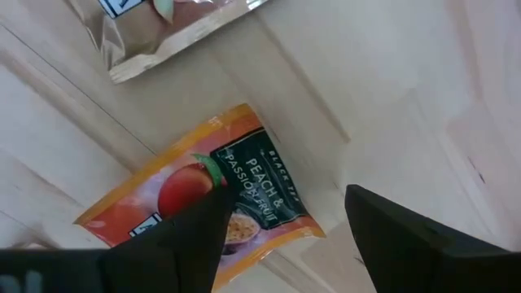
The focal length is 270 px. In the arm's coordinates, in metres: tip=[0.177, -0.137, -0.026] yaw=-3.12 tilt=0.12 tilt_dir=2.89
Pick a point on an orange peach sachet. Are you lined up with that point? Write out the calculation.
Orange peach sachet: at (243, 183)
Spot straight below the gripper: (286, 191)
Gap right in the image ≈ -0.019 m
Gap up in the image ≈ 0.014 m
Image right, in the arm's axes = (cos(yaw), sin(yaw)) = (cos(-3.12), sin(-3.12)) = (-1.000, -0.022)
Image up, in the arm's axes = (-sin(yaw), cos(yaw)) = (0.022, -1.000)
Move = gap right × image right + gap up × image up = -0.019 × (-1.000, -0.022) + 0.014 × (0.022, -1.000) = (0.019, -0.014) m
Target = tip + move = (0.177, -0.137) + (0.019, -0.014) = (0.196, -0.151) m
Distance to move = √(0.019² + (-0.014)²) = 0.024 m
Lined up (within 0.02 m)? 0.024 ≥ 0.02, so no
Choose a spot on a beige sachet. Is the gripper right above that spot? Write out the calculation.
Beige sachet: at (163, 32)
Spot straight below the gripper: (286, 191)
Gap right in the image ≈ -0.039 m
Gap up in the image ≈ 0.060 m
Image right, in the arm's axes = (cos(yaw), sin(yaw)) = (cos(-3.12), sin(-3.12)) = (-1.000, -0.022)
Image up, in the arm's axes = (-sin(yaw), cos(yaw)) = (0.022, -1.000)
Move = gap right × image right + gap up × image up = -0.039 × (-1.000, -0.022) + 0.060 × (0.022, -1.000) = (0.040, -0.059) m
Target = tip + move = (0.177, -0.137) + (0.040, -0.059) = (0.217, -0.196) m
Distance to move = √(0.040² + (-0.059)²) = 0.071 m
Lined up (within 0.02 m)? 0.071 ≥ 0.02, so no
